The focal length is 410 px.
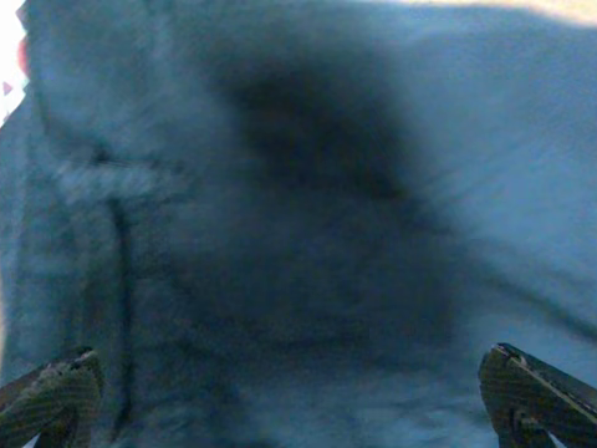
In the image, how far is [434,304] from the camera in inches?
7.78

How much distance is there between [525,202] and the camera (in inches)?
8.72

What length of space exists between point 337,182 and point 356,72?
0.065m

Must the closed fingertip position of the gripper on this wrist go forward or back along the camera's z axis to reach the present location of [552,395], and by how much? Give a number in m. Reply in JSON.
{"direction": "back", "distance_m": 0.022}

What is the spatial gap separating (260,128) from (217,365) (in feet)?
0.370

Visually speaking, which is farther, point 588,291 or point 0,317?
point 588,291

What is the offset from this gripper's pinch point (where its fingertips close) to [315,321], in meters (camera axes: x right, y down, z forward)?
(0.010, 0.011, 0.089)

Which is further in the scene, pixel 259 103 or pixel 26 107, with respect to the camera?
pixel 259 103

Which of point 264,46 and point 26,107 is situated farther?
point 264,46

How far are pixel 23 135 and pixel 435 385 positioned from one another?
0.210 metres

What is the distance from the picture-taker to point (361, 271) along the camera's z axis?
0.637ft

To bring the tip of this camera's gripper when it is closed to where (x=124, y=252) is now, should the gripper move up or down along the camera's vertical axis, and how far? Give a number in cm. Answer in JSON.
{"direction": "up", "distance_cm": 2.2}

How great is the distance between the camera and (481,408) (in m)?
0.190

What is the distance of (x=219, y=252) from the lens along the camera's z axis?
7.22 inches

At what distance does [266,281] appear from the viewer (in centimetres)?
18.4

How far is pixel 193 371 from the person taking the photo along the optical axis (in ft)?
0.557

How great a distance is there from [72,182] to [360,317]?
0.472ft

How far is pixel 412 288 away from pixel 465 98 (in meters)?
0.114

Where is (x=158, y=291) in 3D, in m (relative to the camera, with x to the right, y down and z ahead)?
(-0.061, 0.029, 0.175)

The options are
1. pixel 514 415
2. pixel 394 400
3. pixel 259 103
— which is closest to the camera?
pixel 514 415

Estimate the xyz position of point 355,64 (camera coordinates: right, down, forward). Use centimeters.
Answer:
(3.1, -8.7, 22.1)

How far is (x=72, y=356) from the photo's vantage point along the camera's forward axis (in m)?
0.084

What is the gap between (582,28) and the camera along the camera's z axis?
26.1cm

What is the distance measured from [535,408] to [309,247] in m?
0.125

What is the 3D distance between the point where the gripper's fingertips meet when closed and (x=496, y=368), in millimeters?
47

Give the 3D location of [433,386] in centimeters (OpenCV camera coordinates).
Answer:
(6.3, 7.6, 18.8)

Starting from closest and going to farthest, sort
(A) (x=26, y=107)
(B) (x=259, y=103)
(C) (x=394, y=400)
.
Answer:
(A) (x=26, y=107), (C) (x=394, y=400), (B) (x=259, y=103)
